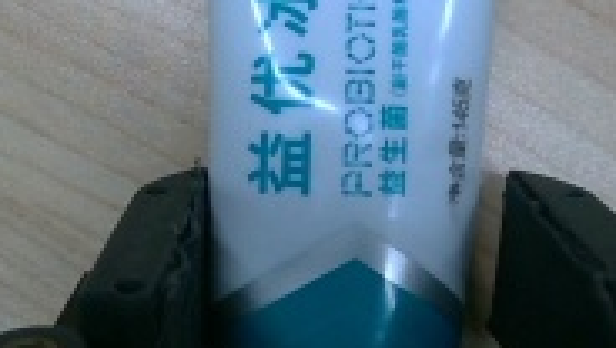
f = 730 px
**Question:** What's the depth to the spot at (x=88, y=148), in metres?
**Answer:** ~0.109 m

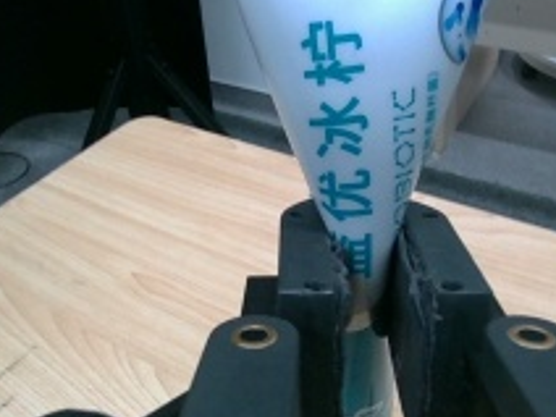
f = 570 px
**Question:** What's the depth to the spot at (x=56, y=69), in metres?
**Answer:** ~1.546 m

